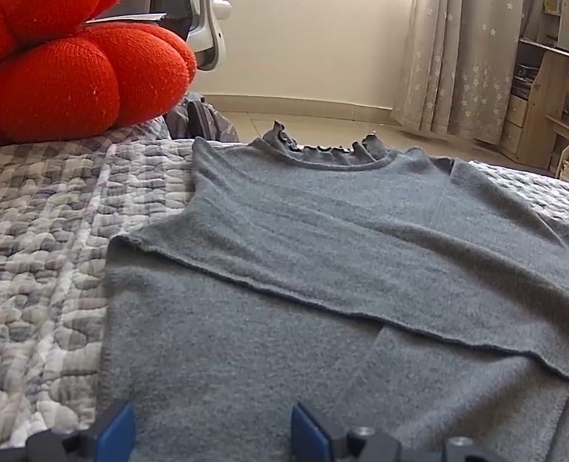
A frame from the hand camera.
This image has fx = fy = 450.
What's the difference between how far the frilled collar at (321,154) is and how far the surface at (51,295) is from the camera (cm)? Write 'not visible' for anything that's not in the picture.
21.4 cm.
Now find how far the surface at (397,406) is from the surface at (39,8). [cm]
52.4 cm.
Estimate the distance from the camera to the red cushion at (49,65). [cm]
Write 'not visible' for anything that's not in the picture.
41.7 cm.
